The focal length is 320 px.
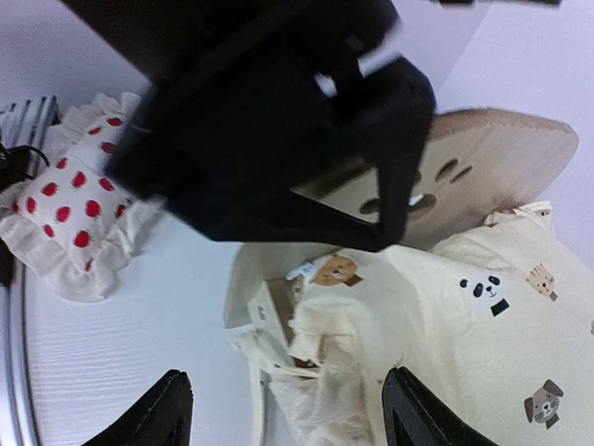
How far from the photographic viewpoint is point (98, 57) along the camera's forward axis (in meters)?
0.35

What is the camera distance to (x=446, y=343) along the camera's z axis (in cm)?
15.3

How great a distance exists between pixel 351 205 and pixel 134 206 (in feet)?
0.88

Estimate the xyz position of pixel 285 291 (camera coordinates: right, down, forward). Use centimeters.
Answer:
(-0.3, 4.4, 20.3)

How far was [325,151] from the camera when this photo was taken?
0.218ft

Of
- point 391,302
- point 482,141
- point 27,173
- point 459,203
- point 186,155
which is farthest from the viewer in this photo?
point 27,173

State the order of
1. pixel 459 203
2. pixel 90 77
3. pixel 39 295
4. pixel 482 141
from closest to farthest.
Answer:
pixel 482 141 → pixel 459 203 → pixel 39 295 → pixel 90 77

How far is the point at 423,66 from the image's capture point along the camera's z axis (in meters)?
0.55

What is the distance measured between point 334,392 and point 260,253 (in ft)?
0.28

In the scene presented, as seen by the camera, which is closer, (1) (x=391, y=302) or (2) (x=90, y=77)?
(1) (x=391, y=302)

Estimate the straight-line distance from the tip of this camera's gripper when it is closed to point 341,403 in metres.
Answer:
0.08

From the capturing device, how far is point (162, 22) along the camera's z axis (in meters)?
0.06

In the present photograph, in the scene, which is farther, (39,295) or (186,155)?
(39,295)

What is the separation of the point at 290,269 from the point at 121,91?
0.41m

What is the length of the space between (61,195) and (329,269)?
10.71 inches

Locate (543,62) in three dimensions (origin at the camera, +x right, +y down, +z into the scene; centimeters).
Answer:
(43.7, -27.8, 38.1)

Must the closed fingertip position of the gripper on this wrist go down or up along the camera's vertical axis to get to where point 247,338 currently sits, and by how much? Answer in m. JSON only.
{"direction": "down", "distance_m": 0.025}

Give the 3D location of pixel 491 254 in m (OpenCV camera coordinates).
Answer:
(0.153, 0.023, 0.210)

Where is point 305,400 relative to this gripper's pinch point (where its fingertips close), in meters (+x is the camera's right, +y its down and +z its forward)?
(0.009, 0.045, 0.064)

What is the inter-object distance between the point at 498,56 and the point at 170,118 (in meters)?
0.66

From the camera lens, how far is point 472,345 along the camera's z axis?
149mm

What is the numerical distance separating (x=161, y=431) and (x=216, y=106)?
86 millimetres

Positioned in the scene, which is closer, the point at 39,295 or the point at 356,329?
the point at 356,329

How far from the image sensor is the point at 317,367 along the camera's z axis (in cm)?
16.5

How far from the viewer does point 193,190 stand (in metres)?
0.07

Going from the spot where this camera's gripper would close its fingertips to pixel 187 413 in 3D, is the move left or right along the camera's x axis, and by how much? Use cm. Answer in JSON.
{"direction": "left", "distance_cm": 3.5}

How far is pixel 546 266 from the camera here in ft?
0.66
